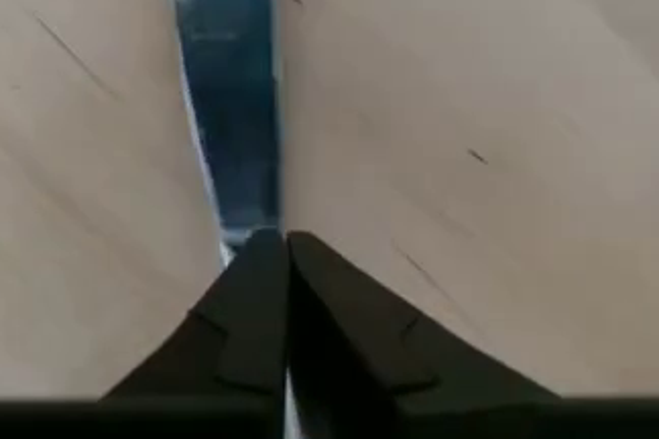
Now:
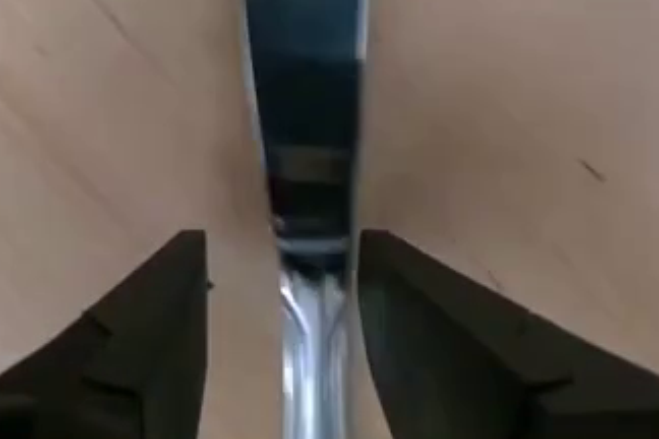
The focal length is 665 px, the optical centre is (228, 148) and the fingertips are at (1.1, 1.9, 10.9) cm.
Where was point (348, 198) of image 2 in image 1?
[277, 194]
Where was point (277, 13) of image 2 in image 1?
[207, 49]
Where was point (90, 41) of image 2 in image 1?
[55, 76]
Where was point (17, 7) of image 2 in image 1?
out of view
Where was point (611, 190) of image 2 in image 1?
[500, 175]
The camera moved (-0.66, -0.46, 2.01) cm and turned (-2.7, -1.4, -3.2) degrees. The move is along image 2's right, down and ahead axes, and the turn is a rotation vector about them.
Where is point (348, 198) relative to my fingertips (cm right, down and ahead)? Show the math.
Same point in image 1: (277, 194)
Lens distortion: small
With the camera's turn undone = (277, 194) rotated by (2.7, 1.4, 3.2) degrees = (291, 166)
Parallax in x = 291 - 348 = -57 px
Pixels from centre = 291 - 228 = 63 px
Depth = (focal length · move right - pixels from centre · move ahead) / parallax = (665 · (-0.66) - 63 · 2.01) / (-57) = (-438.9 - 126.63) / (-57) = -565.53 / (-57) = 9.9 cm
Right of the camera = (x - centre x) · depth / focal length = (348 - 228) · 9.9 / 665 = 1.8 cm
Down from the camera = (y - centre y) · depth / focal length = (198 - 148) · 9.9 / 665 = 0.7 cm
From the fingertips = (right, down, depth) - fingertips = (1.8, 0.7, 9.9) - (1.1, 1.9, 10.9) = (0.7, -1.2, -1.0) cm
Between the fingers? maybe
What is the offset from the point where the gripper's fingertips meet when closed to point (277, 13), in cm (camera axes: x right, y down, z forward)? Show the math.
Same point in image 1: (207, 49)
Lens distortion: small
With the camera's turn undone = (207, 49) rotated by (2.7, 1.4, 3.2) degrees = (230, 16)
Parallax in x = 230 - 277 = -47 px
Pixels from centre = 230 - 228 = 2 px
Depth = (focal length · move right - pixels from centre · move ahead) / parallax = (665 · (-0.66) - 2 · 2.01) / (-47) = (-438.9 - 4.02) / (-47) = -442.92 / (-47) = 9.4 cm
Right of the camera = (x - centre x) · depth / focal length = (277 - 228) · 9.4 / 665 = 0.7 cm
Down from the camera = (y - centre y) · depth / focal length = (13 - 148) · 9.4 / 665 = -1.9 cm
From the fingertips = (right, down, depth) - fingertips = (0.7, -1.9, 9.4) - (1.1, 1.9, 10.9) = (-0.4, -3.8, -1.5) cm
Between the fingers? no
